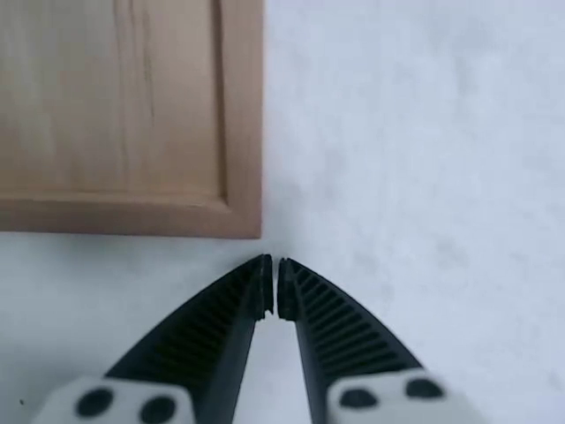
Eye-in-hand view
[request] Looking at this photo, is pixel (490, 116) or pixel (409, 284) farther from where the picture was taken?
[reply] pixel (409, 284)
[request] Is pixel (323, 135) nearer to the camera than pixel (19, 388), or the other way round?
[reply] pixel (323, 135)
[request] how much behind pixel (265, 47) is pixel (458, 252)
[centimeters]
[reply] 2.3 cm
